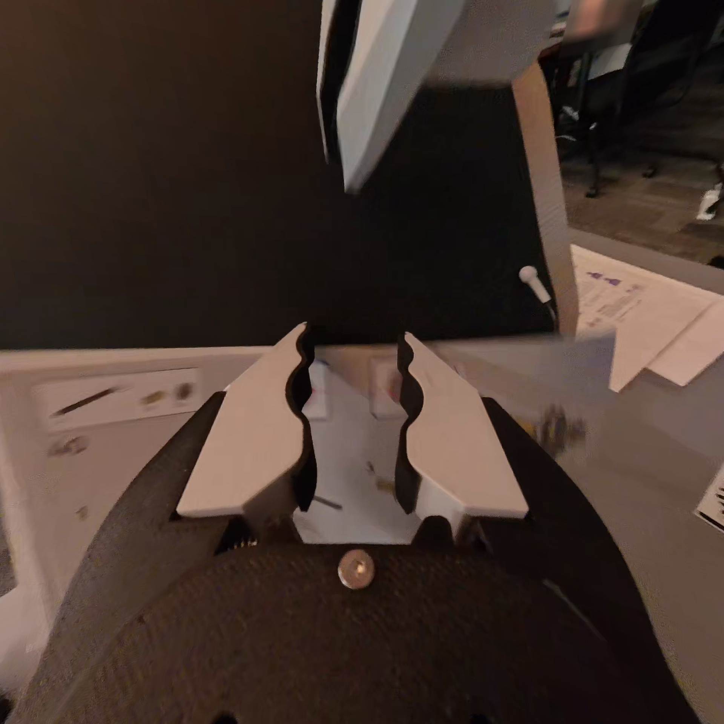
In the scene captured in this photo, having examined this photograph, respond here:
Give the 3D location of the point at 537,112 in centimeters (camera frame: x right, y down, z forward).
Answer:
(10.4, -14.7, 17.9)

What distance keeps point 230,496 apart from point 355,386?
93 millimetres

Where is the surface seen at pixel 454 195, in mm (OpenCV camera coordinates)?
(51, -92, 168)

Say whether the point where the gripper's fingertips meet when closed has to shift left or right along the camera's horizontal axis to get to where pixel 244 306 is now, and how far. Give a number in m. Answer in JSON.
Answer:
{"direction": "left", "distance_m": 0.054}

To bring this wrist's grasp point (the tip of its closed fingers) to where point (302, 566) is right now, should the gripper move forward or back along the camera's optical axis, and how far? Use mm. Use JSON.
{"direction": "back", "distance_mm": 102}

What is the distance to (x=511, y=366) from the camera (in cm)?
17.2

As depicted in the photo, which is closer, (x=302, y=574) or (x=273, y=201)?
(x=302, y=574)

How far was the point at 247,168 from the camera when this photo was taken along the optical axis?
0.132m

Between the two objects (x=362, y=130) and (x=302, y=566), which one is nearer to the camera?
(x=302, y=566)

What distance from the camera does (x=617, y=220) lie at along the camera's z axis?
1.696 meters

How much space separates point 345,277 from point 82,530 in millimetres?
162

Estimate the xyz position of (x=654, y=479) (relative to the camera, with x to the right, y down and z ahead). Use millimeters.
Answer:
(287, 115, 298)

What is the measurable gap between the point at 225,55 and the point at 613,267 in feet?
1.948

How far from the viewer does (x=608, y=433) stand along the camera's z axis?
1.095 ft

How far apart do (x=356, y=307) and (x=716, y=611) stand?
0.363m

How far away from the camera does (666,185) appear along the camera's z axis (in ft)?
5.945

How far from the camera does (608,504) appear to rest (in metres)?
0.293

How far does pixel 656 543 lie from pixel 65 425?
426mm

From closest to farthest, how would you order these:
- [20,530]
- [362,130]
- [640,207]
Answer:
[362,130] < [20,530] < [640,207]

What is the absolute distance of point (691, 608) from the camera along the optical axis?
0.239m

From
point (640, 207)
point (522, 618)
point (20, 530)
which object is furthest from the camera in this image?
point (640, 207)

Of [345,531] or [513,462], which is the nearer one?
[513,462]

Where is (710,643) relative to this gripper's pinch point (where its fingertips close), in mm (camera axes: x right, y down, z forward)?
(259, 223, 73)

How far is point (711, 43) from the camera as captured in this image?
2.828m

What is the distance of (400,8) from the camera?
7.3cm

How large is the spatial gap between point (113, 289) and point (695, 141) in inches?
133.86

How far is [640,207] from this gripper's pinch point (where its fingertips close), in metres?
2.393
